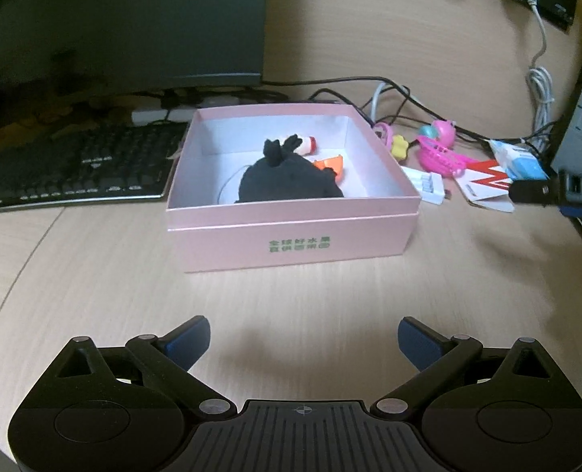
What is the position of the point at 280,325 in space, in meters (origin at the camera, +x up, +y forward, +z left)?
(-0.066, 0.217, 0.008)

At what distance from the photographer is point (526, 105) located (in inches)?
15.67

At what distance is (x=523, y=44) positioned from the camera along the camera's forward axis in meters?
0.32

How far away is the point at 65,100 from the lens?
34.4 centimetres

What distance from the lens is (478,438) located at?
0.137 ft

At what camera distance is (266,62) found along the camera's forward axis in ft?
1.42

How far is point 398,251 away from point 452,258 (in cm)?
6.4

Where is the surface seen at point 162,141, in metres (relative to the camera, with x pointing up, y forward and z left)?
(0.116, 0.336, 0.158)

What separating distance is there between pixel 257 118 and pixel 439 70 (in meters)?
0.31

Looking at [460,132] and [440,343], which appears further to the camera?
[460,132]

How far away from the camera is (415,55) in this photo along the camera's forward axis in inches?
15.42

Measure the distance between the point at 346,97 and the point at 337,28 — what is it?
118mm

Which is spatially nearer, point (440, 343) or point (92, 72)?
point (440, 343)

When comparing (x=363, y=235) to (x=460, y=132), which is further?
(x=460, y=132)

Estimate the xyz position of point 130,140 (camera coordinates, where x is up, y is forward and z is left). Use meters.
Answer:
(0.124, 0.338, 0.207)

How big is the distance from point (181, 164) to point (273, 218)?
10.5 cm

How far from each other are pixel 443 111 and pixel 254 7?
0.36m

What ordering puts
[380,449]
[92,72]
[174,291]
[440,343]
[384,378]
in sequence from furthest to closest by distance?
1. [92,72]
2. [174,291]
3. [384,378]
4. [440,343]
5. [380,449]

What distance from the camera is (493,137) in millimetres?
459

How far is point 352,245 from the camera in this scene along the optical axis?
248mm

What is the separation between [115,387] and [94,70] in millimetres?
448

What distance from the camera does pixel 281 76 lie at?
17.61 inches

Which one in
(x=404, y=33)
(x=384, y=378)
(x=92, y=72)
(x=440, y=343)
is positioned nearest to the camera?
(x=440, y=343)
